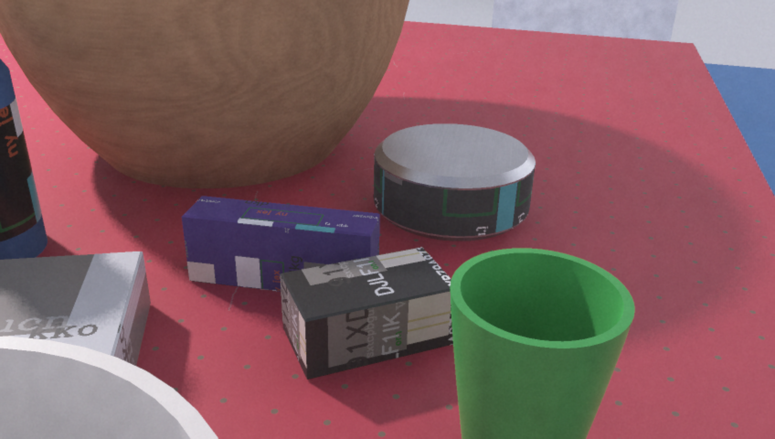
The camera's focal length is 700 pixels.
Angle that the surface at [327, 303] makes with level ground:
0 deg
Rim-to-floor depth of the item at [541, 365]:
6cm
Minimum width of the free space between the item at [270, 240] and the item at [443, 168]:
4cm
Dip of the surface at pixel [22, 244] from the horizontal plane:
90 deg
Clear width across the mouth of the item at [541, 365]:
4cm
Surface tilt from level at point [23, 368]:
87 deg
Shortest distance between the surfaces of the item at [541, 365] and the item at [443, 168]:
12cm
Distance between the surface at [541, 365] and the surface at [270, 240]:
15cm
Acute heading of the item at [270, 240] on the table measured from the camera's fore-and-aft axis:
81 deg
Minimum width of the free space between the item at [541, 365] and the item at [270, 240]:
8cm
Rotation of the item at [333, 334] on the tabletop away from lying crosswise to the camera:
22 deg
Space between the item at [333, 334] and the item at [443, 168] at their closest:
5cm
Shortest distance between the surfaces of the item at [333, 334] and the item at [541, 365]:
4cm
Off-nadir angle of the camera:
63 deg
